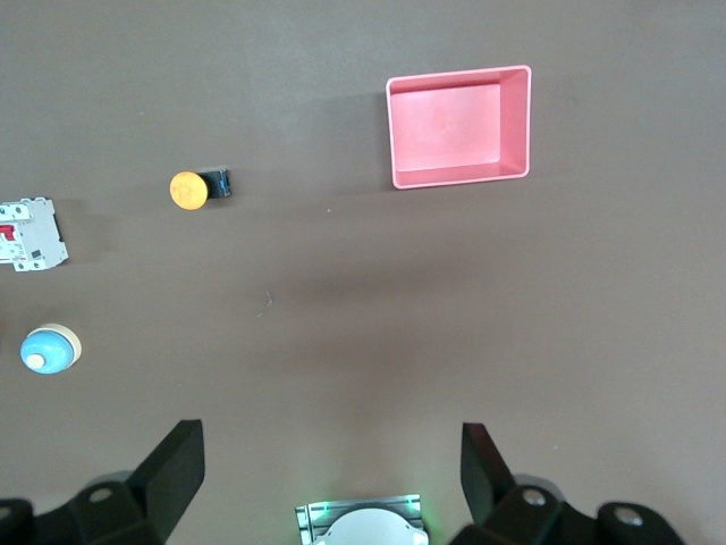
Horizontal move in the image needed to bring the red button at (6, 229) to the yellow button at (187, 187): right.
The displacement taking the yellow button at (187, 187) to the pink box at (457, 124), expressed in the camera's left/right, up/down and forward/back, is 289 millimeters to the right, 86 millimeters up and 62 millimeters forward.
In image terms, the vertical direction the red button at (6, 229) must move to reach the pink box at (457, 124) is up.
